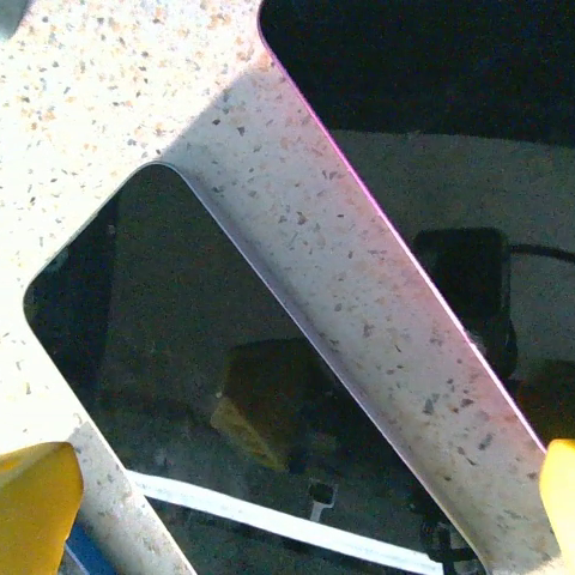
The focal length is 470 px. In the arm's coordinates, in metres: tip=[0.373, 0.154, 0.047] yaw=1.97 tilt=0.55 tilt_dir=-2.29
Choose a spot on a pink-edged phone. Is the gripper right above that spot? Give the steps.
Pink-edged phone: pixel (516, 240)
Where the gripper would land: (338, 429)
Offset right in the image ~ 0.044 m
Offset up in the image ~ 0.047 m
Image right, in the arm's axes = (cos(yaw), sin(yaw)) = (cos(1.97), sin(1.97)) = (-0.389, 0.921)
Image up, in the arm's axes = (-sin(yaw), cos(yaw)) = (-0.921, -0.389)
Move = offset right * image right + offset up * image up = 0.044 * (-0.389, 0.921) + 0.047 * (-0.921, -0.389) = (-0.060, 0.022) m
New position = tip + move = (0.373, 0.154) + (-0.060, 0.022) = (0.313, 0.176) m
Distance to move = sqrt((-0.060)**2 + 0.022**2) = 0.064 m
Lined up (within 0.02 m)? 0.064 >= 0.02, so no
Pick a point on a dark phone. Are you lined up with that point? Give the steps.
Dark phone: pixel (241, 395)
Where the gripper would land: (338, 429)
Offset right in the image ~ -0.026 m
Offset up in the image ~ 0.008 m
Image right, in the arm's axes = (cos(yaw), sin(yaw)) = (cos(1.97), sin(1.97)) = (-0.389, 0.921)
Image up, in the arm's axes = (-sin(yaw), cos(yaw)) = (-0.921, -0.389)
Move = offset right * image right + offset up * image up = -0.026 * (-0.389, 0.921) + 0.008 * (-0.921, -0.389) = (0.003, -0.027) m
New position = tip + move = (0.373, 0.154) + (0.003, -0.027) = (0.376, 0.127) m
Distance to move = sqrt(0.003**2 + (-0.027)**2) = 0.027 m
Lined up (within 0.02 m)? 0.027 >= 0.02, so no
